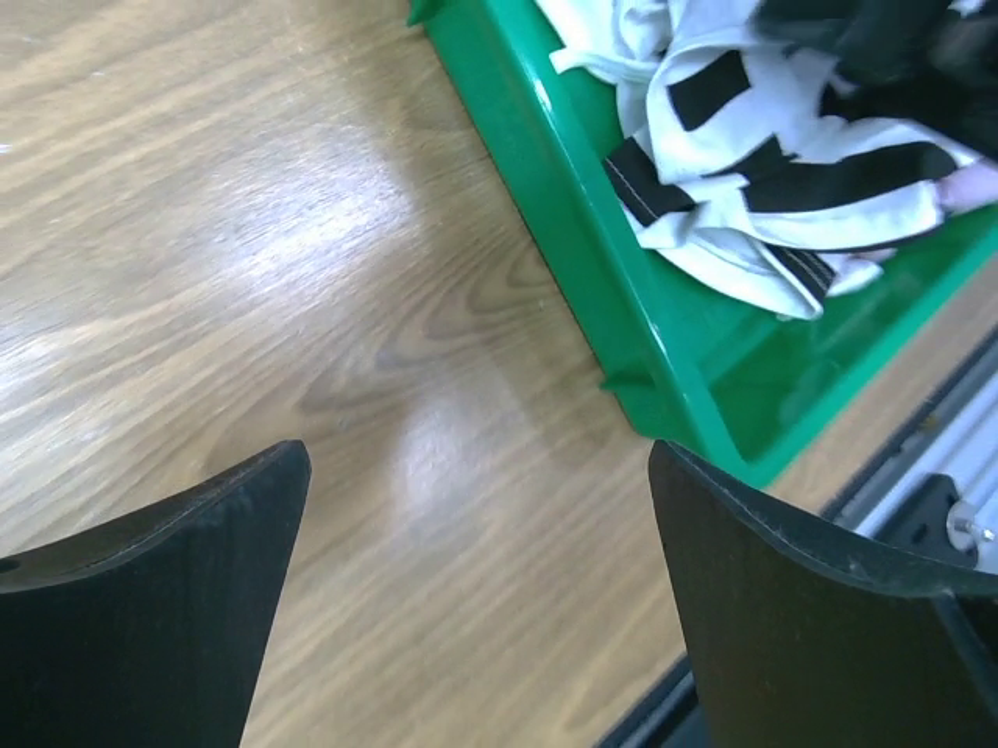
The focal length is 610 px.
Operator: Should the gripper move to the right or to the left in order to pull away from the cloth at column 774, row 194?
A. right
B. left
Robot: B
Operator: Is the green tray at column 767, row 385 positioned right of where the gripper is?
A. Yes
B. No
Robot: A
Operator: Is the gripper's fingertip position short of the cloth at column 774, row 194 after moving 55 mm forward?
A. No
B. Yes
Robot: B
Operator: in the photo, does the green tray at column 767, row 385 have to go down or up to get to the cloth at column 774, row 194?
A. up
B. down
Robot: A
